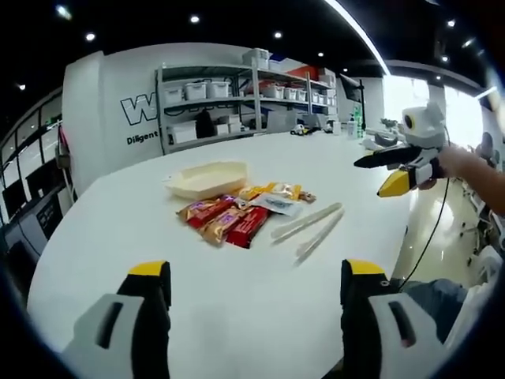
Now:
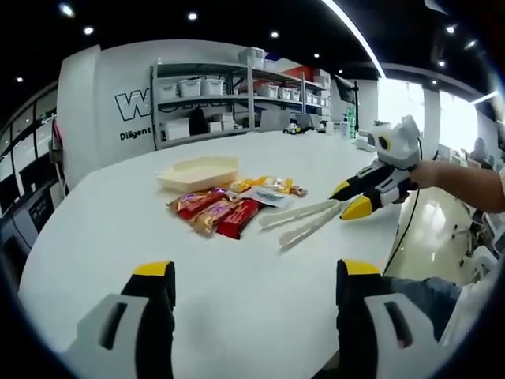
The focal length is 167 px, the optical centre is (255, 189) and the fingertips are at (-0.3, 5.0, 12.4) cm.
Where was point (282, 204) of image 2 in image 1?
[291, 212]
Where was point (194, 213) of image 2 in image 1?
[204, 222]
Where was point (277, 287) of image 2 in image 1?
[286, 295]
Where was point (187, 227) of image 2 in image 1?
[197, 236]
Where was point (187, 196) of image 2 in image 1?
[196, 204]
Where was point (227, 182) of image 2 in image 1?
[236, 189]
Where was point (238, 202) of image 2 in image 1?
[247, 210]
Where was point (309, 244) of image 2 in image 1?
[318, 252]
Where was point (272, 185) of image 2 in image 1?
[281, 191]
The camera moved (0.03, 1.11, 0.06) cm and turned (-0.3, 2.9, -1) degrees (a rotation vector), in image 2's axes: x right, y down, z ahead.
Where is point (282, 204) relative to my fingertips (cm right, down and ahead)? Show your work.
Match in image 1: (291, 212)
Lens distortion: small
With the camera's turn undone = (291, 212) rotated by (0.3, -2.9, 1) degrees = (282, 211)
Parallax in y = 211 - 204 = 7 px, too small to triangulate
Depth ≈ 25.6 cm
Right of the camera = (x - centre x) · depth / focal length = (282 - 255) · 25.6 / 167 = 4.1 cm
Down from the camera = (y - centre y) · depth / focal length = (204 - 189) · 25.6 / 167 = 2.3 cm
Offset = (right, down, depth) - fingertips = (4.1, 2.3, 25.6) - (-0.3, 5.0, 12.4) = (4.4, -2.7, 13.2) cm
Would closing now pinch that exact spot? no
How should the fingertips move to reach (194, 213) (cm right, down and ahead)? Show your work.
Match in image 1: (204, 222)
Lens distortion: small
With the camera's turn undone = (204, 222) rotated by (0.3, -2.9, 1) degrees = (194, 221)
Parallax in y = 221 - 213 = 8 px, too small to triangulate
Depth ≈ 24.0 cm
Right of the camera ≈ -9.3 cm
Down from the camera ≈ 3.6 cm
Offset = (right, down, depth) - fingertips = (-9.3, 3.6, 24.0) - (-0.3, 5.0, 12.4) = (-9.0, -1.4, 11.6) cm
Would closing now pinch that exact spot? no
